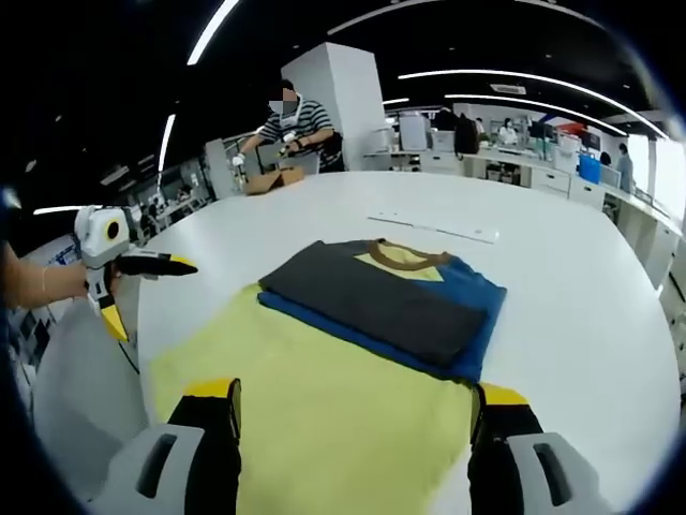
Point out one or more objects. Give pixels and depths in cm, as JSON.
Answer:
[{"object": "template", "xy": [321, 382], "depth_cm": 19.1}, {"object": "garment", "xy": [386, 300], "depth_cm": 26.5}, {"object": "striped shirt", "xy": [295, 121], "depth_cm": 123.7}, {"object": "cardboard box", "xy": [272, 180], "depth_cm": 113.4}]

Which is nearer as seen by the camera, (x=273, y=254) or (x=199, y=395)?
(x=199, y=395)

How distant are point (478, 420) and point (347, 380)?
0.449ft

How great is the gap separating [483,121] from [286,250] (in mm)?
6036

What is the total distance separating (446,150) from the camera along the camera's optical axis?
192.1 centimetres

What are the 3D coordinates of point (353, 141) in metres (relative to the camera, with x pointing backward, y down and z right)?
(-2.628, -1.802, 0.012)

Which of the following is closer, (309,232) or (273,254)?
(273,254)

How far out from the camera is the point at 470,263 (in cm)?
31.6

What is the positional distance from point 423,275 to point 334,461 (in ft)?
0.820

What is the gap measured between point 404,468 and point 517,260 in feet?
1.108

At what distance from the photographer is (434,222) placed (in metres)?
0.456

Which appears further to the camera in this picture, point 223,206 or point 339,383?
point 223,206

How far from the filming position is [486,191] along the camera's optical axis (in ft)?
2.052

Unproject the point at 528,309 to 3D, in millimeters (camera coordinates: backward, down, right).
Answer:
(-214, 40, 215)

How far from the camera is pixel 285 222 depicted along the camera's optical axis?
607mm

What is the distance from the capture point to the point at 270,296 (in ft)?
1.013

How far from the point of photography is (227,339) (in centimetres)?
25.4

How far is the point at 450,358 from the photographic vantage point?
184 millimetres
